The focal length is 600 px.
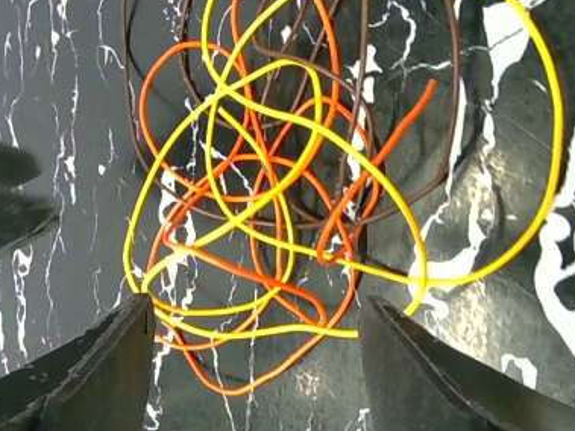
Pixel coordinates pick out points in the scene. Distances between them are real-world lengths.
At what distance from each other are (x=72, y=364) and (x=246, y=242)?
0.484 ft

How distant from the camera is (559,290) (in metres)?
0.165

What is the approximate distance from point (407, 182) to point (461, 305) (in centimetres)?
4.2

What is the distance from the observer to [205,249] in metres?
0.257

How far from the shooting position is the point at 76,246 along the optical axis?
329 mm

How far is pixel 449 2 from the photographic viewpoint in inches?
6.50

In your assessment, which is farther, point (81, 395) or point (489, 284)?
point (489, 284)

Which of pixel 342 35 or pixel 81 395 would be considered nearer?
pixel 81 395

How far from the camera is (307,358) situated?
22.6 cm

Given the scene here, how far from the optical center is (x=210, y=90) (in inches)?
9.75

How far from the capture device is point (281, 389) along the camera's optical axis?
237 mm

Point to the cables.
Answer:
(279,166)

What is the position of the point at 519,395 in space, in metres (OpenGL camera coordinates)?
(0.033, -0.026, -0.086)

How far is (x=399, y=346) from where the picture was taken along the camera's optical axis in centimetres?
10.9

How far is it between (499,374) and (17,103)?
13.56 inches

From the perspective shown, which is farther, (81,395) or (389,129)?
(389,129)

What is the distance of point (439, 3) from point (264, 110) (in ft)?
0.217

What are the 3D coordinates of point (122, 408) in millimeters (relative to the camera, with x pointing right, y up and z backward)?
(-31, -37, -110)
